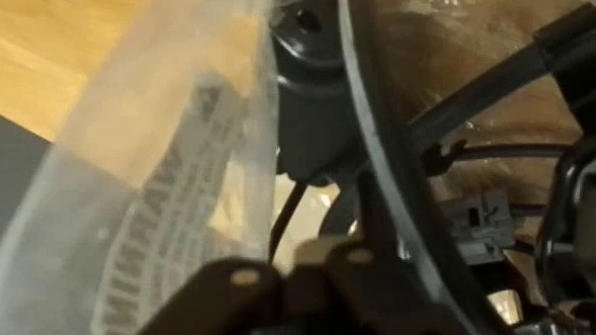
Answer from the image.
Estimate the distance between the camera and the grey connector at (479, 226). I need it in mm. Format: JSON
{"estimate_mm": 218}

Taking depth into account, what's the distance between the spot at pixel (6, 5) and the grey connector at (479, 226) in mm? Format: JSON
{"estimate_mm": 234}

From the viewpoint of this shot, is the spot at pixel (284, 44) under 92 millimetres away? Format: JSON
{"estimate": false}

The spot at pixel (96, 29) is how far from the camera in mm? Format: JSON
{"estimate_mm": 309}

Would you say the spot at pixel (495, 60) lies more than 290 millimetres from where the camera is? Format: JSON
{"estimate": false}

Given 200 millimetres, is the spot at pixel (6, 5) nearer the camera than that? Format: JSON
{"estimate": false}

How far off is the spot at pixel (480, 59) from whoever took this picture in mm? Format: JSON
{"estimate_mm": 207}

